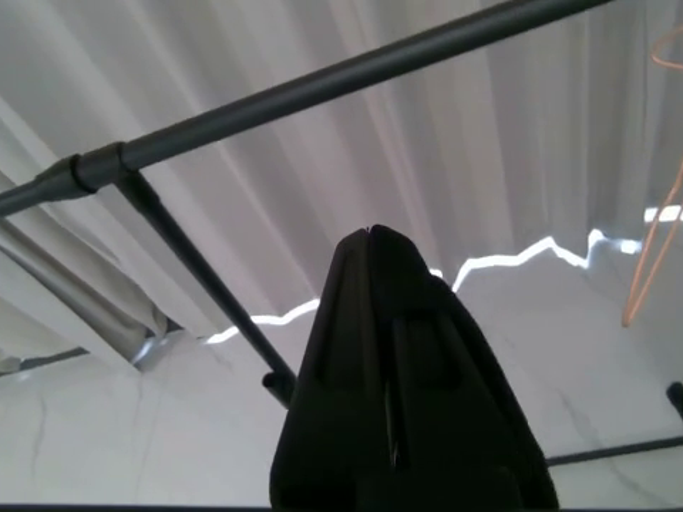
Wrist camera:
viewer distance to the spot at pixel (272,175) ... 4.2 ft
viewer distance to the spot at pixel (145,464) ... 4.9 ft
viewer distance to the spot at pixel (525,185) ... 4.3 ft
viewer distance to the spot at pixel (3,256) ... 4.6 ft
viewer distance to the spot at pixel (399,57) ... 1.0 ft
